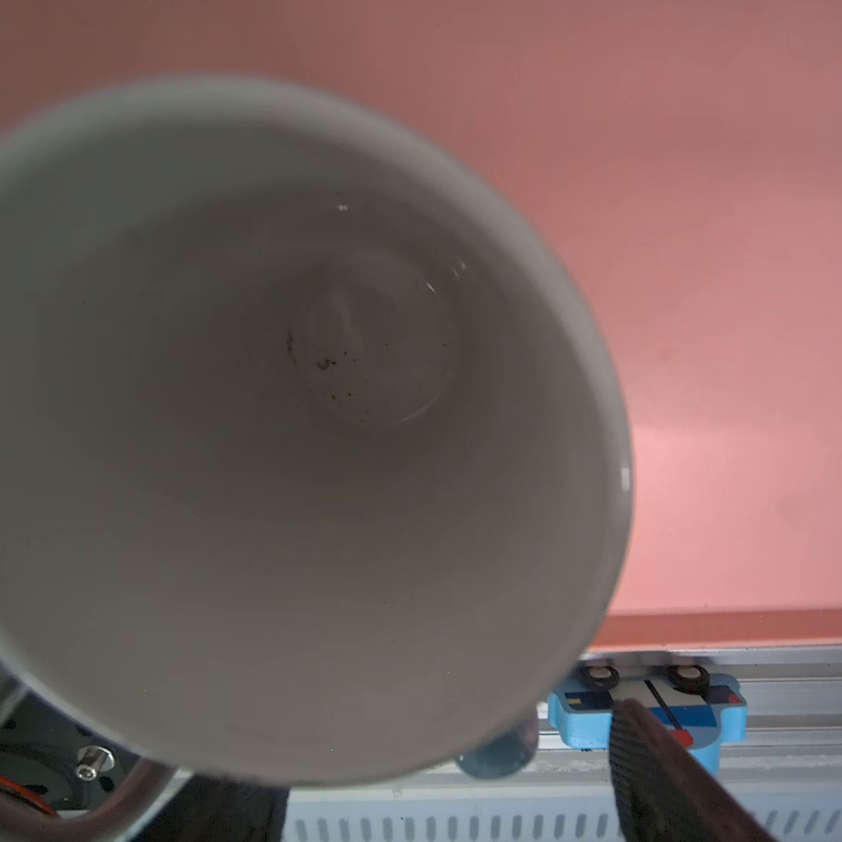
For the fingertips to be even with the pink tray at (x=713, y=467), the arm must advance 0.083 meters.
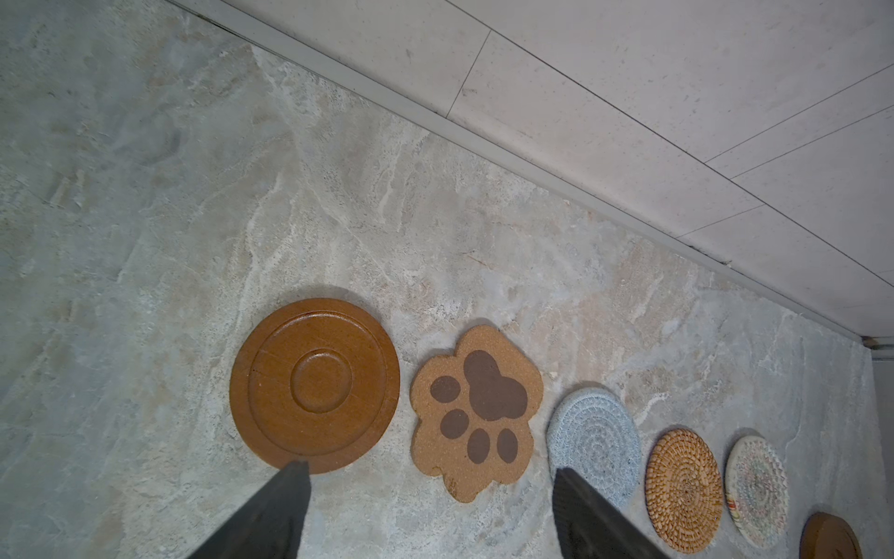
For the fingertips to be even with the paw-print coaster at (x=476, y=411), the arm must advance 0.123 meters.
